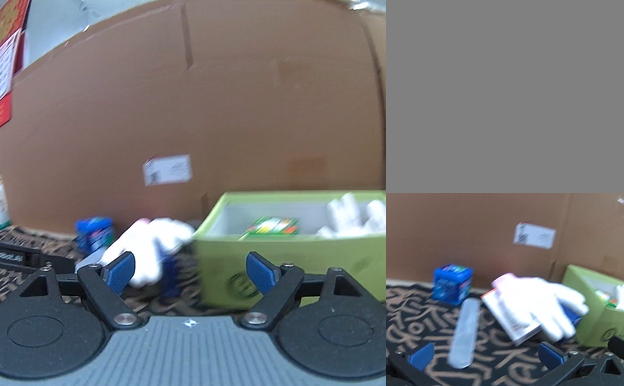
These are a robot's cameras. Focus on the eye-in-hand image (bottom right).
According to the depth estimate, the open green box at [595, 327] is 0.233 m from the camera.
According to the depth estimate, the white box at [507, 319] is 0.245 m from the camera.
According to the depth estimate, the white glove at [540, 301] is 0.247 m from the camera.
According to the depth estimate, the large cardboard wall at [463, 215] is 0.274 m from the camera.
